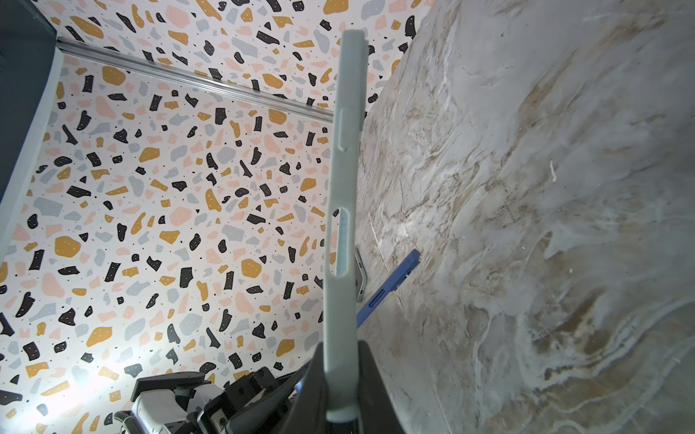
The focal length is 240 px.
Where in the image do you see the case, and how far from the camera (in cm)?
(344,188), 8.6 cm

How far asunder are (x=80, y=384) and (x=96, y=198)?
47.6 centimetres

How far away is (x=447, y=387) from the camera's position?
0.279 metres

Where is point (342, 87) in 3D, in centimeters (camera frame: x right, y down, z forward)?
(0.0, -4.7, 9.7)

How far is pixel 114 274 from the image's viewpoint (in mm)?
705

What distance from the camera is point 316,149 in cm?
89.2

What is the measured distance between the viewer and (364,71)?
98 mm

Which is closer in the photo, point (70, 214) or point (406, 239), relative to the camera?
point (406, 239)

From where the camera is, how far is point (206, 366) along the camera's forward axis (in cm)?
71.0

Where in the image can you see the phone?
[391, 286]

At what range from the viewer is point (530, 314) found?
0.203 metres

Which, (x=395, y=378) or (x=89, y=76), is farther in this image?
(x=89, y=76)

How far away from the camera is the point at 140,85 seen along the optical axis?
79.0cm

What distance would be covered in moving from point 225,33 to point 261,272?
2.123 ft

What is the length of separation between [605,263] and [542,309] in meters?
0.054

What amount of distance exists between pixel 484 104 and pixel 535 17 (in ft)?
0.268

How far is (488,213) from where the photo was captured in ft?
0.862

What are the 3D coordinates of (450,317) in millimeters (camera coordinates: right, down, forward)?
(130, 116, 292)
